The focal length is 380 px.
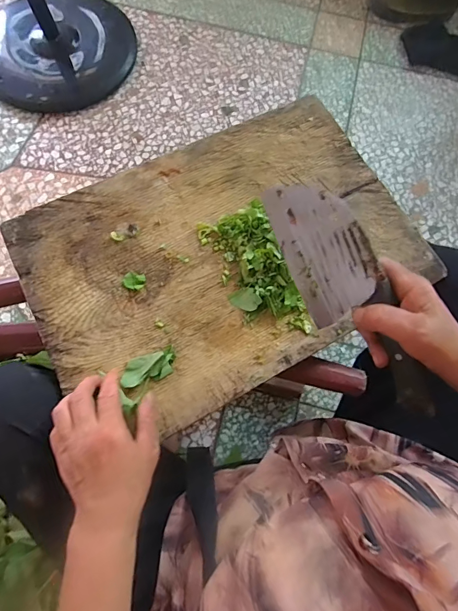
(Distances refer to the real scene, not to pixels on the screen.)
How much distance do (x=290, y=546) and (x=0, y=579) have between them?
0.665 metres

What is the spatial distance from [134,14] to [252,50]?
0.362 metres

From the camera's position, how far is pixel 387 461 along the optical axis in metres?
0.410

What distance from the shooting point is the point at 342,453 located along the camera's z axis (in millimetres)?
419

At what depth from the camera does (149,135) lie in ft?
3.175

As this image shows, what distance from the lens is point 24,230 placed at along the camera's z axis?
47.6 centimetres

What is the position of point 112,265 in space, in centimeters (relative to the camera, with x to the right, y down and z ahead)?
(-14.6, -5.2, 47.6)

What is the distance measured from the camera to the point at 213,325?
1.542 ft

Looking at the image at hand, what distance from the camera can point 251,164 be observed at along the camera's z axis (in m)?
0.523

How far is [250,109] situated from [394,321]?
87.1 centimetres

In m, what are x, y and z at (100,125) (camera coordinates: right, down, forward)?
(-0.341, -0.478, 0.971)

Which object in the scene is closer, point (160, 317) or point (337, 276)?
point (337, 276)

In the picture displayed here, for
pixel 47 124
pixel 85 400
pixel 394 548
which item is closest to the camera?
pixel 394 548

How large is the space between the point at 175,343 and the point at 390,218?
32.5 cm

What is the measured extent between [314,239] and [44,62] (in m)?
1.034

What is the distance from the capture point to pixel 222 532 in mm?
375

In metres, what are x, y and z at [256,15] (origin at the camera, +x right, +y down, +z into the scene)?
(0.081, -0.848, 1.048)

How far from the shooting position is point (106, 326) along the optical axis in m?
0.461

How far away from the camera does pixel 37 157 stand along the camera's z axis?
940 mm

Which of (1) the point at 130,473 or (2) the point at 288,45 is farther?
(2) the point at 288,45

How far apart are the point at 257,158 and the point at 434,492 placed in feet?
1.402

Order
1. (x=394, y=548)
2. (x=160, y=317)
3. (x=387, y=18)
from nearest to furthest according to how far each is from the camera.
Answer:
(x=394, y=548) → (x=160, y=317) → (x=387, y=18)

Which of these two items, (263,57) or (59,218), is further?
(263,57)
